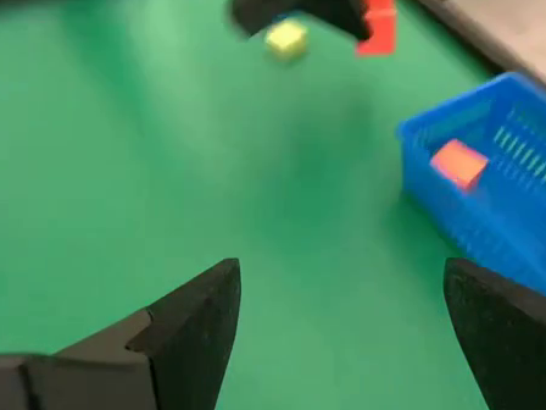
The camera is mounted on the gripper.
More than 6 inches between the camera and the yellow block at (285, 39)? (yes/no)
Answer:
Yes.
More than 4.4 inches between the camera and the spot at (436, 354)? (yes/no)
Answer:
Yes.
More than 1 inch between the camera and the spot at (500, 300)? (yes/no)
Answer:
Yes.
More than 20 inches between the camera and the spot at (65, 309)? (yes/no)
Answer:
No.
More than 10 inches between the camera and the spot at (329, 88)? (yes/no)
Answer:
Yes.
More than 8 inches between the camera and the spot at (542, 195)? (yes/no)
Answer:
Yes.
